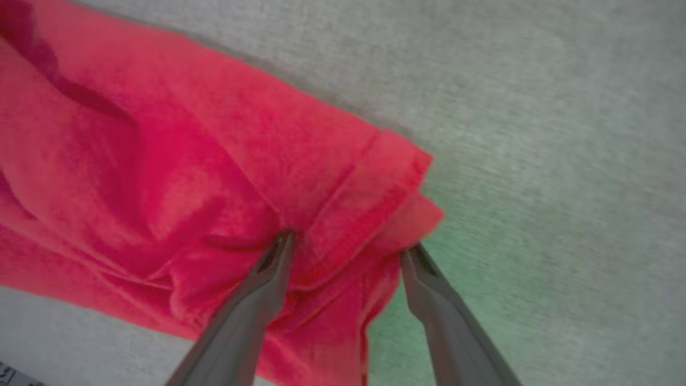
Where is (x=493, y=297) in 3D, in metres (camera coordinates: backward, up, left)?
(-0.105, -0.042, -0.061)

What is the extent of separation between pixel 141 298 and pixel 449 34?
15.8 cm

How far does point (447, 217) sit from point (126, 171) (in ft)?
0.406

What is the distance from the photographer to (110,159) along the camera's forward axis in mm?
96

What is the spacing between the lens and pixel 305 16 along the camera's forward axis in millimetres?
95

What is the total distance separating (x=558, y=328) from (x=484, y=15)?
0.128 metres

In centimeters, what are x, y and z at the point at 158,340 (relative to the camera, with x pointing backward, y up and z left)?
(-12.1, -7.0, 8.6)

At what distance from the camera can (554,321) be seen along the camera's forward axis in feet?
0.347

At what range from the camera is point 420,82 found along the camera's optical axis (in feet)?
0.316

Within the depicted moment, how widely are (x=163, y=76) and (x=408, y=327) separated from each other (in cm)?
13.3

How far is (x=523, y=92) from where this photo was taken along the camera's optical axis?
0.096m

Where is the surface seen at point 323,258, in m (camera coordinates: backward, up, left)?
(-0.095, -0.024, 0.007)

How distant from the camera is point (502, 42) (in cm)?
9.4

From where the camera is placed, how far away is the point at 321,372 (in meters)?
0.104

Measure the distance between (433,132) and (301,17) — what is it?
0.065 metres

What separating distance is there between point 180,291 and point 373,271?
0.073m

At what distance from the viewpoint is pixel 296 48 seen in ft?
0.317

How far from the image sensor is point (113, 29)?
91 millimetres
